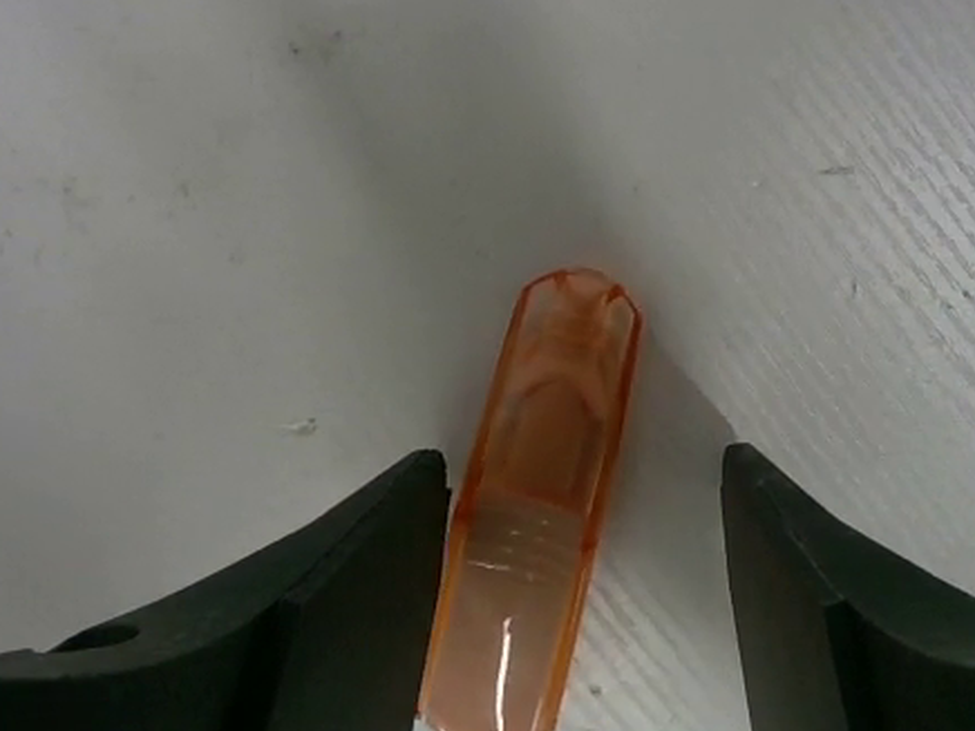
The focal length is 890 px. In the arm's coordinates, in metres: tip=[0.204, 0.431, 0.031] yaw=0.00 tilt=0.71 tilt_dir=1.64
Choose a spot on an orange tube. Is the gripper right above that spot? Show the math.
Orange tube: at (524, 535)
Spot straight below the gripper: (584, 465)
Gap right in the picture ≈ -0.009 m
Gap up in the picture ≈ -0.009 m
Picture right, in the arm's axes = (cos(yaw), sin(yaw)) = (cos(0.00), sin(0.00)) = (1.000, 0.000)
Picture up, in the arm's axes = (-sin(yaw), cos(yaw)) = (0.000, 1.000)
Move = gap right × picture right + gap up × picture up = -0.009 × (1.000, 0.000) + (-0.009) × (0.000, 1.000) = (-0.009, -0.009) m
Target = tip + move = (0.204, 0.431) + (-0.009, -0.009) = (0.195, 0.422) m
Distance to move = √((-0.009)² + (-0.009)²) = 0.013 m
Lined up (within 0.02 m)? 0.013 < 0.02, so yes
